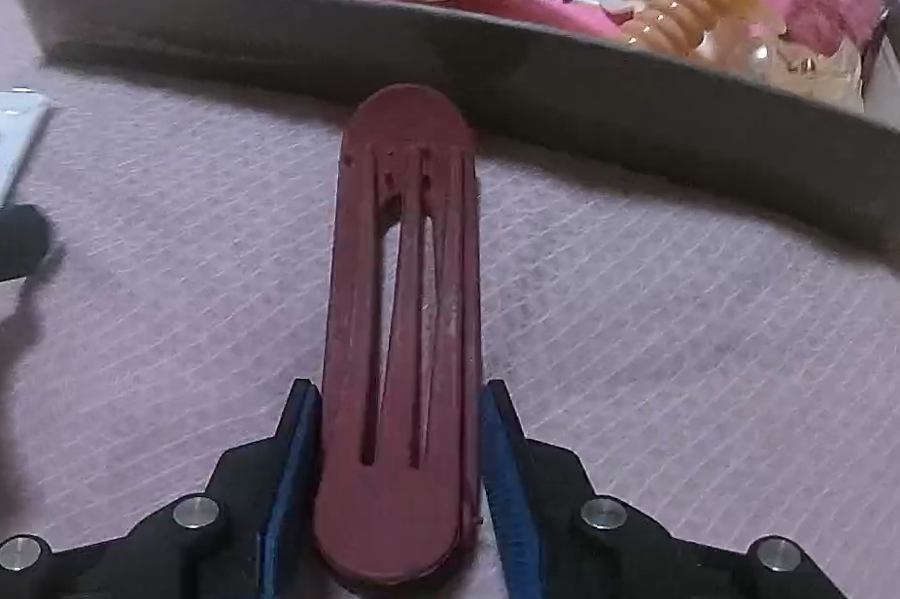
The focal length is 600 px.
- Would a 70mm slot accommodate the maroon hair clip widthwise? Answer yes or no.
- yes
